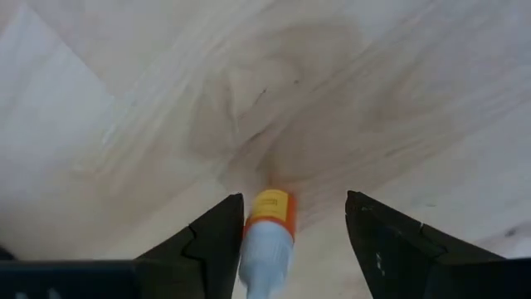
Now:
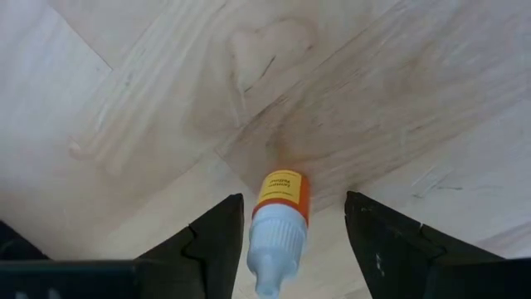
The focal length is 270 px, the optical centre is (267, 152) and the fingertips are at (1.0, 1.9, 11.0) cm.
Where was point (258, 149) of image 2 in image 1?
[250, 171]
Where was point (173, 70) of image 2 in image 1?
[174, 98]
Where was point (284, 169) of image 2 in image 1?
[273, 188]
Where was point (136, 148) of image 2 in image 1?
[138, 167]
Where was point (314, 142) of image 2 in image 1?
[301, 164]
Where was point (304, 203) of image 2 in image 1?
[291, 220]
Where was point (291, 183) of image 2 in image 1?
[279, 202]
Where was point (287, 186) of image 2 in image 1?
[275, 205]
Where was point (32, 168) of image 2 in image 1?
[34, 185]
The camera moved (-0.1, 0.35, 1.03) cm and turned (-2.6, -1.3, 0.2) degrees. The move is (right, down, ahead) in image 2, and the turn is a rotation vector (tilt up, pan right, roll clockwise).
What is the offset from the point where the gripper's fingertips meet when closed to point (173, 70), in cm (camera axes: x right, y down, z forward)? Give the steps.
Same point in image 1: (174, 98)
Lens distortion: small
Without the rotation = (174, 98) rotated by (2.6, 1.3, -0.2) degrees = (180, 86)
Shift in y = 86 - 70 = 16 px
Pixels from centre = 86 - 152 = -66 px
Depth = (focal length × move down - pixels from centre × move ahead) / shift = (270 × 0.35 - (-66) × 1.03) / 16 = (94.5 - (-67.98)) / 16 = 162.48 / 16 = 10.2 cm
Right of the camera = (x - centre x) × depth / focal length = (173 - 267) × 10.2 / 270 = -3.6 cm
Down from the camera = (y - centre y) × depth / focal length = (70 - 152) × 10.2 / 270 = -3.1 cm
Offset = (right, down, depth) - fingertips = (-3.6, -3.1, 10.2) - (1.0, 1.9, 11.0) = (-4.6, -5.0, -0.8) cm
Between the fingers? no
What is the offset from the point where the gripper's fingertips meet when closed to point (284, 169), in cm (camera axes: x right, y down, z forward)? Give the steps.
Same point in image 1: (273, 188)
Lens distortion: small
Without the rotation = (273, 188) rotated by (2.6, 1.3, -0.2) degrees = (279, 176)
Shift in y = 176 - 169 = 7 px, too small to triangulate
Depth ≈ 10.6 cm
Right of the camera = (x - centre x) × depth / focal length = (284 - 267) × 10.6 / 270 = 0.7 cm
Down from the camera = (y - centre y) × depth / focal length = (169 - 152) × 10.6 / 270 = 0.7 cm
Offset = (right, down, depth) - fingertips = (0.7, 0.7, 10.6) - (1.0, 1.9, 11.0) = (-0.3, -1.2, -0.4) cm
Between the fingers? maybe
